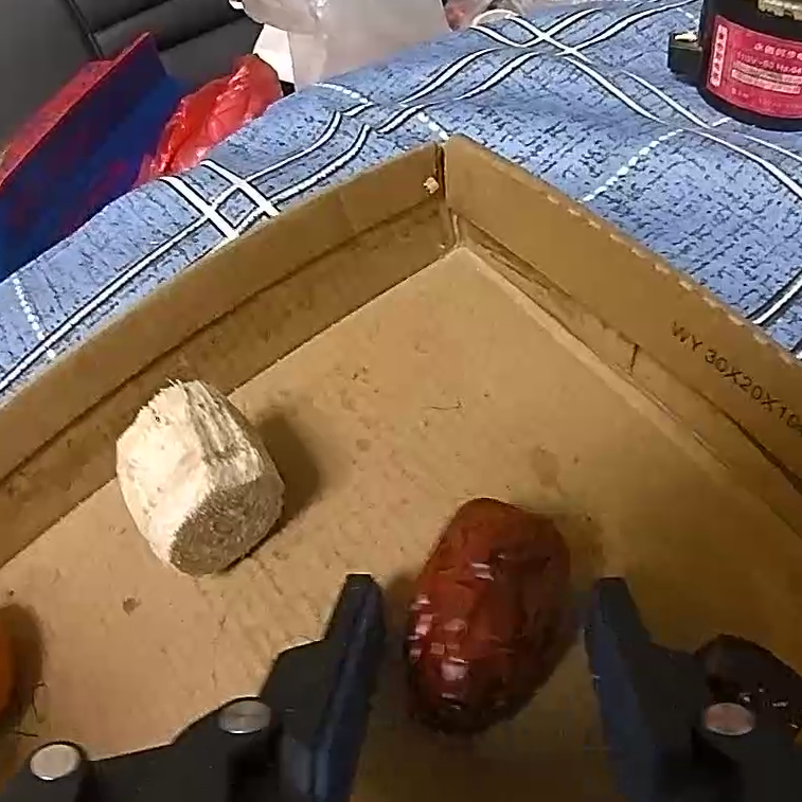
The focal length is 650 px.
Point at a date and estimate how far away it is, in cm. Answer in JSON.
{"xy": [487, 613], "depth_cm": 10.8}
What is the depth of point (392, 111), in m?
0.218
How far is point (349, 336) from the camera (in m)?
0.174
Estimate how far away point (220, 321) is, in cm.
15.5
